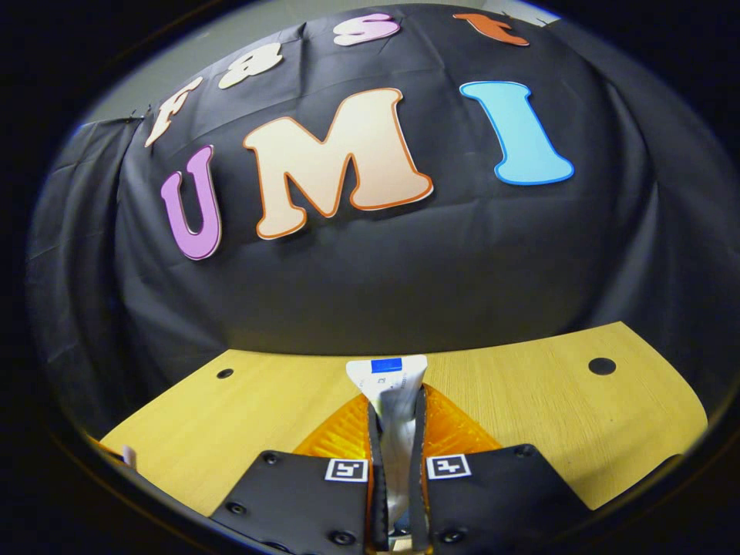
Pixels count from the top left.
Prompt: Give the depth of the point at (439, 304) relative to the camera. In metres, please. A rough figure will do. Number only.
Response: 0.47

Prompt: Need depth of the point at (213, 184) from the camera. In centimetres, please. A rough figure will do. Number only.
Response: 44

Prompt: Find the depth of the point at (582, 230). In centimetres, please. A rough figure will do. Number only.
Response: 34

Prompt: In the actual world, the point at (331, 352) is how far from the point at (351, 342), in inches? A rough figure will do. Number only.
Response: 3

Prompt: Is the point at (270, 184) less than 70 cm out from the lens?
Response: yes

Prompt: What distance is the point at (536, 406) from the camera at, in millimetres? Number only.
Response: 255

